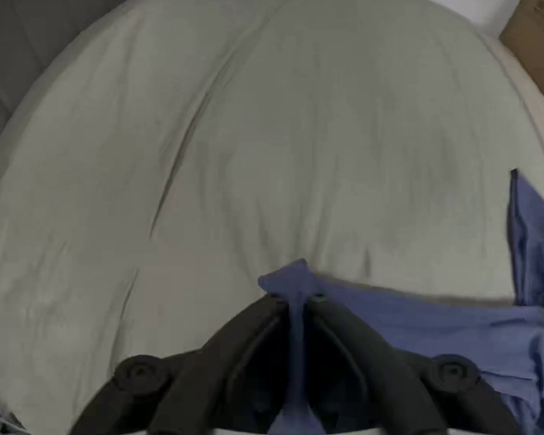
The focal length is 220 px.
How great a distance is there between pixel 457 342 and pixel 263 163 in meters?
0.206

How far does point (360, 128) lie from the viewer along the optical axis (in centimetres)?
15.8

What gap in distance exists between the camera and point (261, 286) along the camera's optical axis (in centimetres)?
12.3

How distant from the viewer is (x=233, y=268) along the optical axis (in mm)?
127

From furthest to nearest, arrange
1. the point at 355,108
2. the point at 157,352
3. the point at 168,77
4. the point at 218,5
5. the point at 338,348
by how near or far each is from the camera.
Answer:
the point at 218,5
the point at 168,77
the point at 355,108
the point at 157,352
the point at 338,348

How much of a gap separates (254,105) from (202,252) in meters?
0.122

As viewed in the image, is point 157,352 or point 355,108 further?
point 355,108

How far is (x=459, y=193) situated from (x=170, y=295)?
226 mm

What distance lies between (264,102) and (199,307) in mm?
160

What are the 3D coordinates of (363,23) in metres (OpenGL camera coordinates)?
(0.136, 0.299, -0.230)

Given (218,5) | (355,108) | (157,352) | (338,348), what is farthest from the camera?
(218,5)

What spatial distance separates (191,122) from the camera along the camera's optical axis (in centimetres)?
16.3

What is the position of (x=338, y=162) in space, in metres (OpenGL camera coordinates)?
(0.047, 0.038, -0.148)

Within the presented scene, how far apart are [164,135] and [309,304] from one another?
6.35 inches

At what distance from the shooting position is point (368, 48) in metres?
0.201

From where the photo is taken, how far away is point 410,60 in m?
0.197

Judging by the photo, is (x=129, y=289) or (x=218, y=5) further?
(x=218, y=5)

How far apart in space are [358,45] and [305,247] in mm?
257

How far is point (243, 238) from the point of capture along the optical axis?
0.133 metres

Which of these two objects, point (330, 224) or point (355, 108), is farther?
point (355, 108)

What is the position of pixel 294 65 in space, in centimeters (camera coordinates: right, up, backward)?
(2.0, 15.2, -18.6)

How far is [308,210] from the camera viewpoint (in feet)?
0.451

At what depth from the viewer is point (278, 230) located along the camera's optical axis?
13.4cm
